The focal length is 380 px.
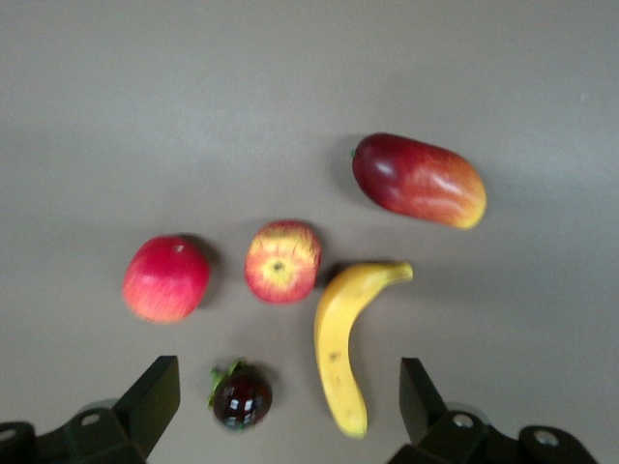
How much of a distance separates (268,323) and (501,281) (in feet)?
0.784

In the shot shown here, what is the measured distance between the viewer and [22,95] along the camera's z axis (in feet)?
1.189

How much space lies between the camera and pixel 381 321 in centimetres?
38.6

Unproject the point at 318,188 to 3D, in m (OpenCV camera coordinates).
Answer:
(0.006, -0.045, 0.362)

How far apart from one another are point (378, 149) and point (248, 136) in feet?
0.421

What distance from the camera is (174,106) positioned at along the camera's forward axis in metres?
0.355

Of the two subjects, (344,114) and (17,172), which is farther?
(17,172)

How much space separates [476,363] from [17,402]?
525 mm

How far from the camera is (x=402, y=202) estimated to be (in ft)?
1.010

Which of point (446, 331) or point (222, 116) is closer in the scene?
point (222, 116)

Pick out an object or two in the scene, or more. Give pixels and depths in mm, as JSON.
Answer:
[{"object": "apple", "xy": [282, 262], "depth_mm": 315}, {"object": "banana", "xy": [343, 342], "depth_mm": 357}]

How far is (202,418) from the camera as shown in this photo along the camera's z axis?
427mm

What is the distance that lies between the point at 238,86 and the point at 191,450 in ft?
1.343

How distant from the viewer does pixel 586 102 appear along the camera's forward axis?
32.7 centimetres

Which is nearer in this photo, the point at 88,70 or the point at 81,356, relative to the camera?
the point at 88,70

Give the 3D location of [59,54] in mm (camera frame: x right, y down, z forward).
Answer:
(-240, -172, 352)

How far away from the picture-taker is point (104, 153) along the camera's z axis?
14.52 inches

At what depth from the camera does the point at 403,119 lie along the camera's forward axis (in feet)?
1.121
